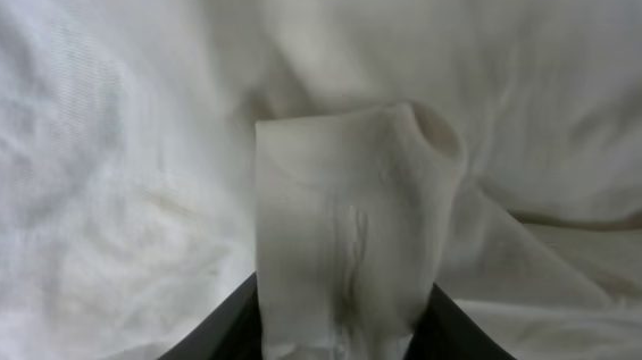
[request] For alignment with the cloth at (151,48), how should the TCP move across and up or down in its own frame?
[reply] To center the cloth at (151,48) on the tool axis, the gripper moves 0.040 m to the left and 0.059 m up.
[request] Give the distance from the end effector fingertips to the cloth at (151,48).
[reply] The distance from the fingertips to the cloth at (151,48) is 0.071 m.
